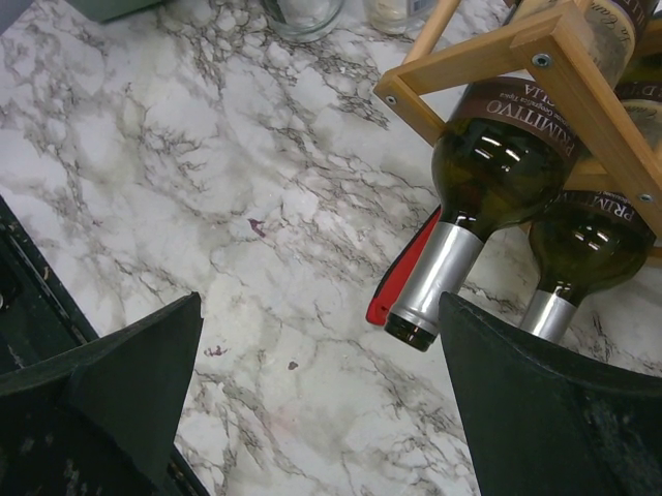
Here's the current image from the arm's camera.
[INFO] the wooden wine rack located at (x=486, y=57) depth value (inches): 7.4
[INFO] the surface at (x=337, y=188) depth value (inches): 16.5
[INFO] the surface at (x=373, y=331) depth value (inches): 14.9
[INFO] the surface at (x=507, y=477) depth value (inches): 3.6
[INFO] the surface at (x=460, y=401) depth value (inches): 4.9
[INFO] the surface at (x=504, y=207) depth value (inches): 8.3
